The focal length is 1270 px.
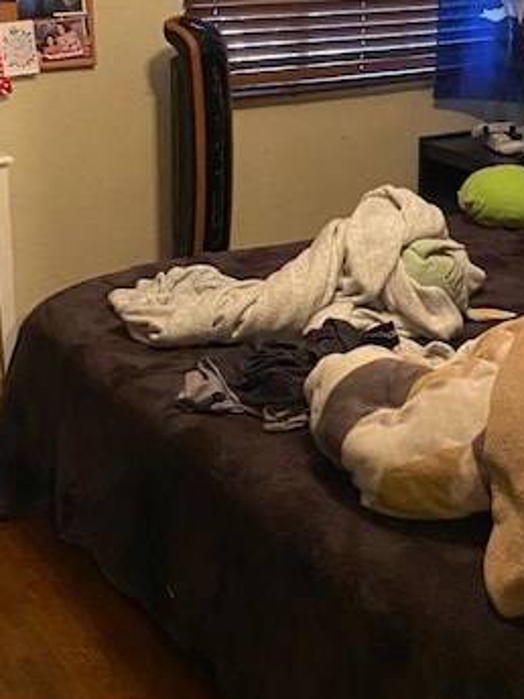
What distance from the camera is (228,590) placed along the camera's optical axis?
2.38 meters

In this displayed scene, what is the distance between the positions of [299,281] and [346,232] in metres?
0.21

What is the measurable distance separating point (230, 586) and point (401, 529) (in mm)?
415

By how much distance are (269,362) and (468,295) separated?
629mm

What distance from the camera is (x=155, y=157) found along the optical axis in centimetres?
414

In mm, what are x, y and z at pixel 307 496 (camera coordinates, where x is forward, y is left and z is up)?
(2218, -80, -246)

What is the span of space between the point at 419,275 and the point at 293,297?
30cm

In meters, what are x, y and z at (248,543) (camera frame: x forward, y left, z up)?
(2.29, 0.02, -0.33)

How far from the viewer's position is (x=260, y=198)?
438cm

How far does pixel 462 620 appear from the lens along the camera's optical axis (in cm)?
189

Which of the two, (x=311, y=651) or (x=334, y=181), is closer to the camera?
(x=311, y=651)

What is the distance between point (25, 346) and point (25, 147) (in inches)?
39.9

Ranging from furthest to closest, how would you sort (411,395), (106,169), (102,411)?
(106,169)
(102,411)
(411,395)

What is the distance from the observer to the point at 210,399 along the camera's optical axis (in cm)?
253

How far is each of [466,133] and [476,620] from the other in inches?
121

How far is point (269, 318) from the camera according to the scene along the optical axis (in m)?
2.78

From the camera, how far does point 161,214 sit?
4228 mm

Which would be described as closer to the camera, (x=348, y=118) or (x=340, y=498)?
(x=340, y=498)

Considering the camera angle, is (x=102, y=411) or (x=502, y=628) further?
(x=102, y=411)

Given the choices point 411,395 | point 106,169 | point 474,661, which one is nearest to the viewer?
point 474,661

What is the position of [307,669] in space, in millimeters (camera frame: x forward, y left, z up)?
(2158, -79, -512)

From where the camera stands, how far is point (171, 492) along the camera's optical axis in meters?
2.52

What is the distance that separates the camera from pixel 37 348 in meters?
3.05
